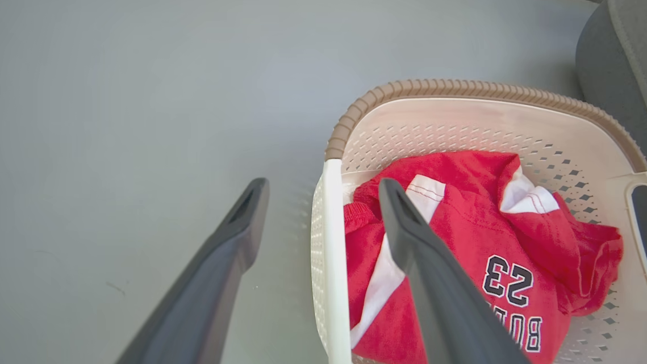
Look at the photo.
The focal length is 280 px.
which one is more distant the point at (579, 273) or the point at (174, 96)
point at (174, 96)
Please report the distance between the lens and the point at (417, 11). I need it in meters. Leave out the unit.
0.387
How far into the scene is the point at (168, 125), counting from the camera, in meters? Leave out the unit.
0.265
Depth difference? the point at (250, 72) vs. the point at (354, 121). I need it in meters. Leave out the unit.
0.139
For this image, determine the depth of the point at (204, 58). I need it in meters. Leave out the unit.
0.288
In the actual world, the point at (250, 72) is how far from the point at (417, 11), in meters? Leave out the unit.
0.263
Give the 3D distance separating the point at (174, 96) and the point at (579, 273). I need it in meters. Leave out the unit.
0.386
